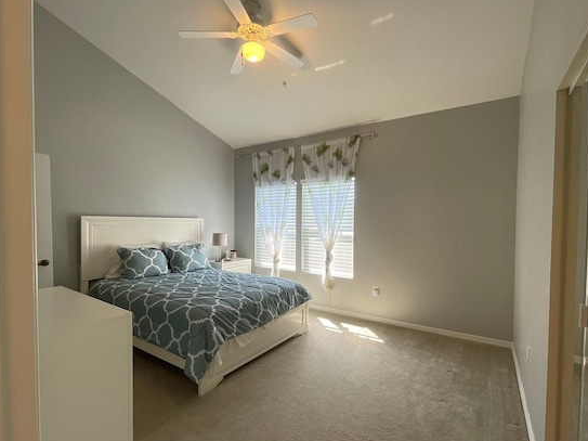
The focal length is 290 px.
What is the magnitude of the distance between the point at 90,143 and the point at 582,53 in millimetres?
4223

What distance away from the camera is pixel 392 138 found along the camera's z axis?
362 centimetres

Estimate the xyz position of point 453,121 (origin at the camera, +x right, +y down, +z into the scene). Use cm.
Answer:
(178, -109, 322)

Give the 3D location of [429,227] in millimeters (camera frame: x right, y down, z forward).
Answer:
(1595, 82, 3365)

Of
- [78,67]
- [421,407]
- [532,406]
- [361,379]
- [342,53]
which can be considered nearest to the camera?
[532,406]

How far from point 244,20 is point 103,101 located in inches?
94.6

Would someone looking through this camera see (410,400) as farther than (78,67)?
No

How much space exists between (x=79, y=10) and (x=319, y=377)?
13.6 feet

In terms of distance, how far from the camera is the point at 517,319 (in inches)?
102

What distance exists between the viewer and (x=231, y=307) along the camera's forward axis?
2429 mm

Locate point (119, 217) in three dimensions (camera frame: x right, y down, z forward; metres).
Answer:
(-2.11, -0.03, 3.71)

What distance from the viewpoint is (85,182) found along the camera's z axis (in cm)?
350

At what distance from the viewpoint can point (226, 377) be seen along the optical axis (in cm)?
244

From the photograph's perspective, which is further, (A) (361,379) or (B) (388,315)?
(B) (388,315)

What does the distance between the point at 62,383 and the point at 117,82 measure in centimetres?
372

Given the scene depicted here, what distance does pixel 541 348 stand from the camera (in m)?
1.48

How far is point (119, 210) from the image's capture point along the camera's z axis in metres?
3.78

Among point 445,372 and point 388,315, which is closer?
point 445,372

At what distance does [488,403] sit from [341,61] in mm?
3144

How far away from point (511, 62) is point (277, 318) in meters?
3.14

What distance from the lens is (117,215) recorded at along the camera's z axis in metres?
3.75

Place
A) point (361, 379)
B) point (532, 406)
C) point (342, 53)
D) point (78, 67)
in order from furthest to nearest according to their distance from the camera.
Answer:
1. point (78, 67)
2. point (342, 53)
3. point (361, 379)
4. point (532, 406)

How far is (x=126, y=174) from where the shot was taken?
3.84 meters
